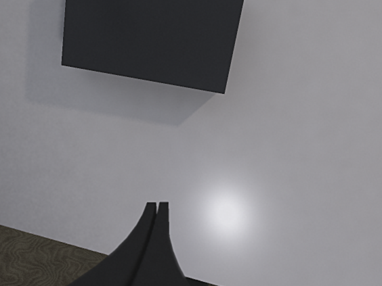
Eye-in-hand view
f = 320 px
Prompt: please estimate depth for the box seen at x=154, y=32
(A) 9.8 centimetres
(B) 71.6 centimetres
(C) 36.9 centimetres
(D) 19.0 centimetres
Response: D

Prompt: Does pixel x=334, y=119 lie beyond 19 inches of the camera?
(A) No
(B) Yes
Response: A

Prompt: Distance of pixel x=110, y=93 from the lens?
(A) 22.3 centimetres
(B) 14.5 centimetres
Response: A

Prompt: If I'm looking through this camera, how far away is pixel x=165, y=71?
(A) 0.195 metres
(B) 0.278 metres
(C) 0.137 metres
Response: A

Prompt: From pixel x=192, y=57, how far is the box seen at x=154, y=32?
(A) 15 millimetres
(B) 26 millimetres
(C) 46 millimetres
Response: B

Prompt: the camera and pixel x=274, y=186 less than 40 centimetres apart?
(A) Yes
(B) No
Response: A

